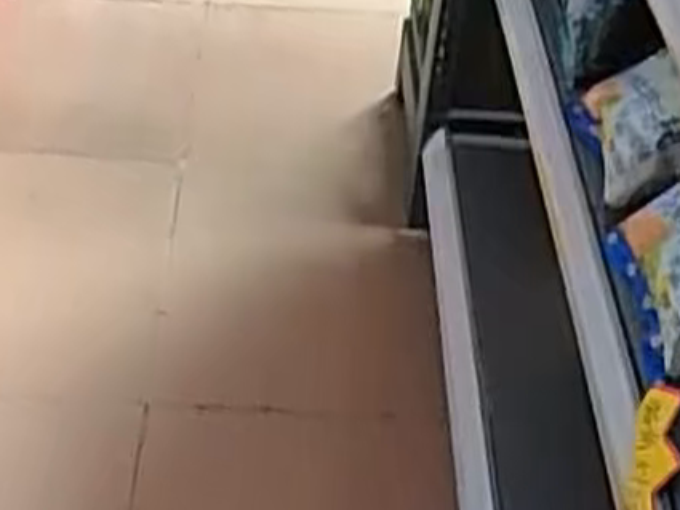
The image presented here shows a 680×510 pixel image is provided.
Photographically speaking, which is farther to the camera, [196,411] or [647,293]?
[196,411]

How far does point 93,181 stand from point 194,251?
0.178 metres

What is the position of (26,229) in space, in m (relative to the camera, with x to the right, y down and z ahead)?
(-0.458, -0.037, 1.738)

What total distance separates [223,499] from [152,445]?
0.335ft

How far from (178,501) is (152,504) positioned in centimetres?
2.9

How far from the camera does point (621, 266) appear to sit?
2.952ft

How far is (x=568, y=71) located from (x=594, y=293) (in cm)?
22.7

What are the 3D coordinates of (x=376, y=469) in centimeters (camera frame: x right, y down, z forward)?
(4.2, 24.6, 137.6)

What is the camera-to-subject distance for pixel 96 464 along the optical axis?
1355mm

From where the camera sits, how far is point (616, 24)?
3.425 feet

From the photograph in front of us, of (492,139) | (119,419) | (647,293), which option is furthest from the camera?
(492,139)

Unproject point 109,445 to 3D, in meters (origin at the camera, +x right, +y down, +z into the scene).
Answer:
(-0.263, 0.218, 1.357)

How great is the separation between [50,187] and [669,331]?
114.4cm

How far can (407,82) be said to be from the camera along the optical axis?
1947 mm

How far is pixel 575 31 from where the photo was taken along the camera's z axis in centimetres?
110.9

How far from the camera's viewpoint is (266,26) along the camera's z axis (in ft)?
7.042

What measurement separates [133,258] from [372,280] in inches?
13.48

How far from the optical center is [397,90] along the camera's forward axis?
6.440 feet

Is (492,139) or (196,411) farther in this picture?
(492,139)

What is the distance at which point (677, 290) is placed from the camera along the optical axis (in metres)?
0.801

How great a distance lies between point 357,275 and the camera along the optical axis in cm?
166.1

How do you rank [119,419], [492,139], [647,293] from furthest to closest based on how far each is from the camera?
[492,139] → [119,419] → [647,293]
